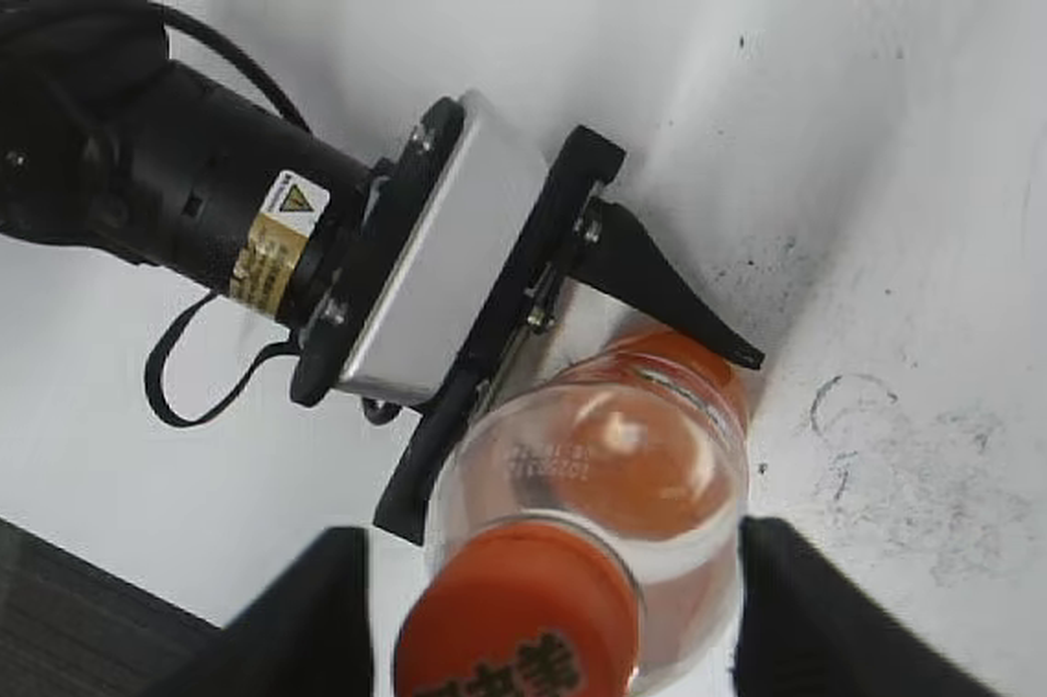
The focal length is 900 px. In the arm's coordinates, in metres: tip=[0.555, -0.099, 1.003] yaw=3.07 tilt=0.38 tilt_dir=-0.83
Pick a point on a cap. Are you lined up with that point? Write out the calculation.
Cap: at (516, 657)
Going straight down, the gripper lands at: (554, 595)
Offset right in the picture ~ 0.000 m
Offset up in the picture ~ -0.001 m
Picture right, in the arm's axes = (cos(yaw), sin(yaw)) = (cos(3.07), sin(3.07)) = (-0.997, 0.072)
Picture up, in the arm's axes = (-sin(yaw), cos(yaw)) = (-0.072, -0.997)
Move = offset right * picture right + offset up * picture up = 0.000 * (-0.997, 0.072) + (-0.001) * (-0.072, -0.997) = (0.000, 0.001) m
Target = tip + move = (0.555, -0.099) + (0.000, 0.001) = (0.555, -0.098) m
Length of the move = sqrt(0.000**2 + 0.001**2) = 0.001 m
Lined up (within 0.02 m)? 0.001 < 0.02, so yes
